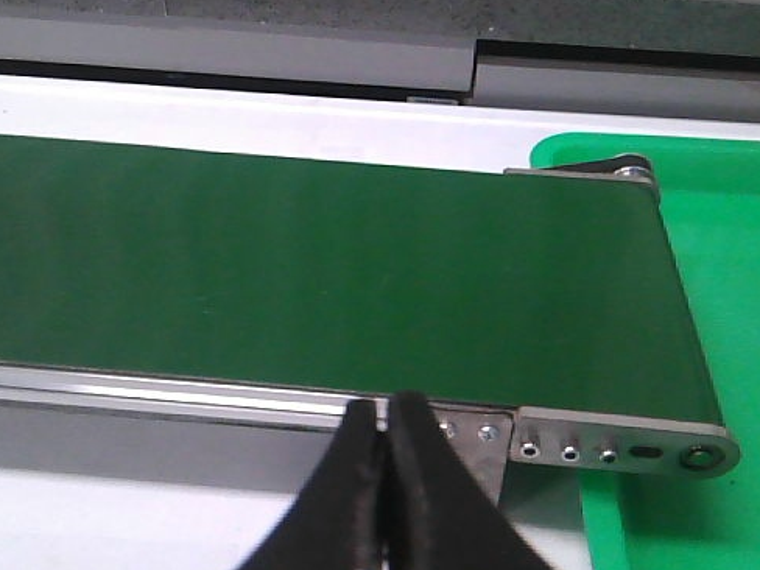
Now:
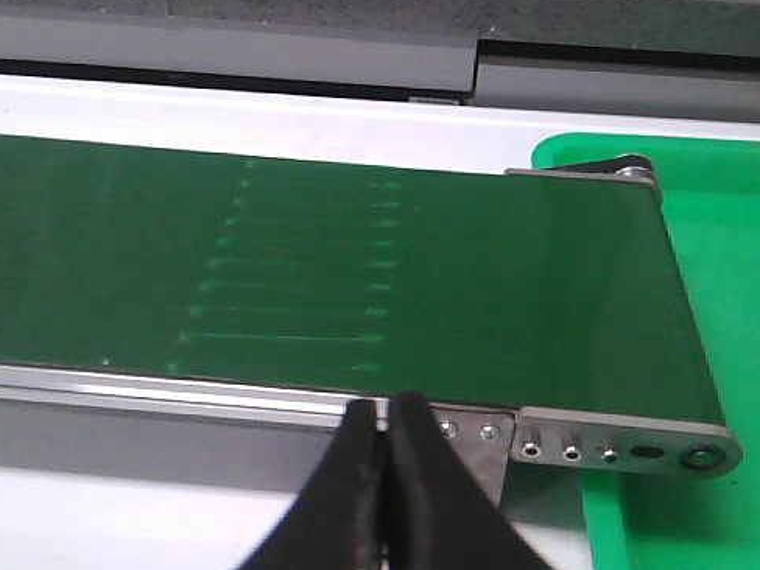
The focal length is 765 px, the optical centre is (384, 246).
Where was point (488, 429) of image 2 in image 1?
[486, 429]
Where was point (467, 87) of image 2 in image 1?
[466, 87]
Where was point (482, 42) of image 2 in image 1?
[480, 42]
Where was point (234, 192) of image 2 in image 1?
[232, 192]
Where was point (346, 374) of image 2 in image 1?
[343, 374]
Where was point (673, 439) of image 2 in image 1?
[672, 440]
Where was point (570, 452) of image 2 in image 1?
[569, 452]
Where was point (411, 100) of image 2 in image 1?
[410, 100]
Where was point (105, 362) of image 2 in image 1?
[98, 362]
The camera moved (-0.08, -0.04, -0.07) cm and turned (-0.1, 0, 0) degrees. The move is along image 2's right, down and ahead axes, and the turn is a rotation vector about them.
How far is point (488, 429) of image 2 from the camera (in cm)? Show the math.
Same point in image 1: (486, 429)
Lens distortion: small
With the camera's turn undone = (486, 429) rotated by (0.1, 0, 0) degrees = (486, 428)
Shift in x = 486 − 488 = -2 px, too small to triangulate
Depth by eye ≈ 28.4 cm
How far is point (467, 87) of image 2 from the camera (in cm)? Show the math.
Same point in image 1: (466, 87)
Lens distortion: small
With the camera's turn undone = (466, 87) rotated by (0.1, 0, 0) degrees = (466, 86)
Shift in x = 466 − 467 = -1 px, too small to triangulate
Depth by eye ≈ 57.9 cm
